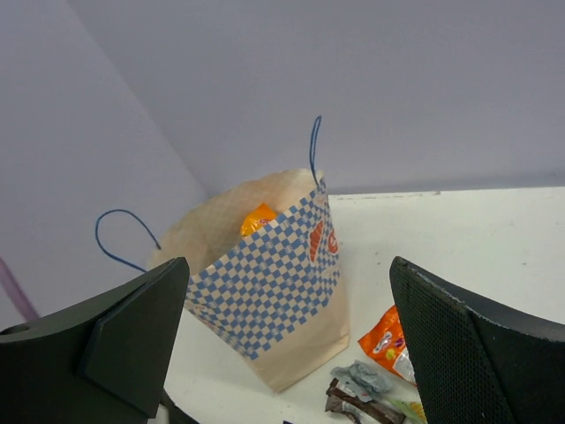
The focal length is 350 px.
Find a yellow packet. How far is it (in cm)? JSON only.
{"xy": [263, 214], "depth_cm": 68.8}
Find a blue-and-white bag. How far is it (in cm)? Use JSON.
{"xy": [267, 291], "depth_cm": 52.5}
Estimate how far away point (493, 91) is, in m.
0.593
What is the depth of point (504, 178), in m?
0.705
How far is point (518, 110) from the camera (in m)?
0.600
